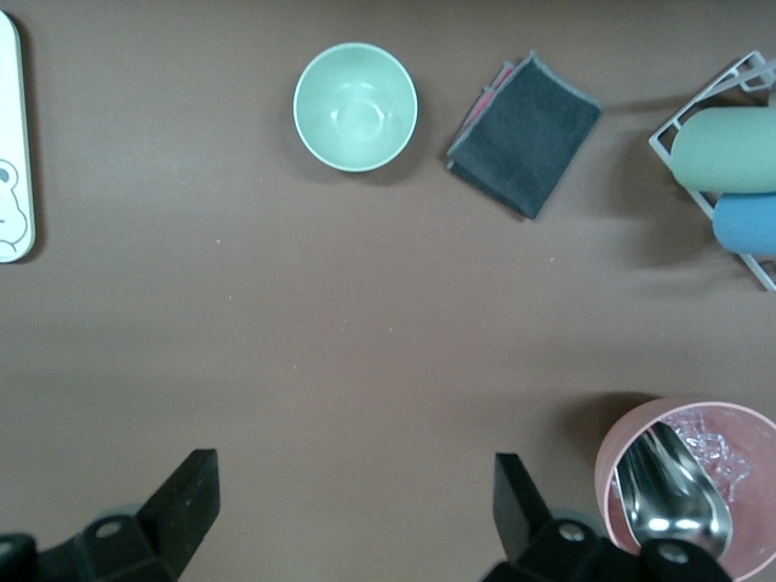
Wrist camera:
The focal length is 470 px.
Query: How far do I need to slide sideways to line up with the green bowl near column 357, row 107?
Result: 22 mm left to line up with the green bowl.
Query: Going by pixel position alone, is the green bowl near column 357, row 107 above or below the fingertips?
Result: In the picture, the green bowl near column 357, row 107 is above the fingertips.
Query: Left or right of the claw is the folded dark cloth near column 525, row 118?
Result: Right, no doubt.
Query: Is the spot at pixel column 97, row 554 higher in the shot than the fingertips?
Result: No.
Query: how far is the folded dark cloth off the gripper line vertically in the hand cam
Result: Go 204 mm up.
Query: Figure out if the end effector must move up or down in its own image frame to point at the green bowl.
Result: That's a move up.
